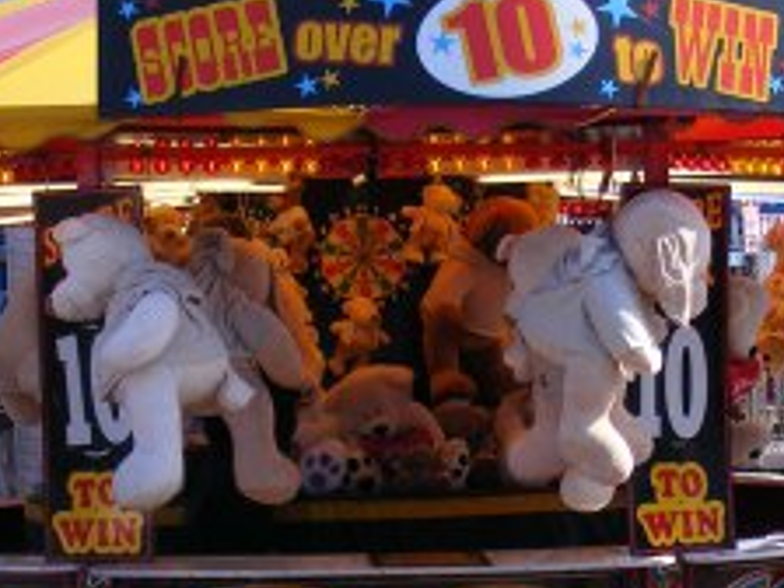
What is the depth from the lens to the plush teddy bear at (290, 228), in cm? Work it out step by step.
Edges: (293, 193), (294, 271)
Real span across the line of sight ≈ 34.7 cm
Span in pixels = √((294 − 293)² + (271 − 193)²) = 78 px
Focal length ≈ 2270 px
Depth = focal length × real span ÷ span in pixels = 2270 × 34.7 ÷ 78 = 1009.9 cm
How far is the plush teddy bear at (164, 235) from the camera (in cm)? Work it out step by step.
Edges: (170, 206), (170, 263)
Real span across the line of sight ≈ 22.1 cm
Span in pixels = 263 − 206 = 57 px
Depth = focal length × real span ÷ span in pixels = 2270 × 22.1 ÷ 57 = 880.1 cm
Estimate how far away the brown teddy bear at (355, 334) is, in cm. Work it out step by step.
Edges: (353, 294), (353, 369)
Real span across the line of sight ≈ 33.3 cm
Span in pixels = 369 − 294 = 75 px
Depth = focal length × real span ÷ span in pixels = 2270 × 33.3 ÷ 75 = 1007.9 cm
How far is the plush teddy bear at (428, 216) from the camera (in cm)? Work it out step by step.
Edges: (432, 180), (432, 262)
Real span across the line of sight ≈ 36.3 cm
Span in pixels = 262 − 180 = 82 px
Depth = focal length × real span ÷ span in pixels = 2270 × 36.3 ÷ 82 = 1004.9 cm
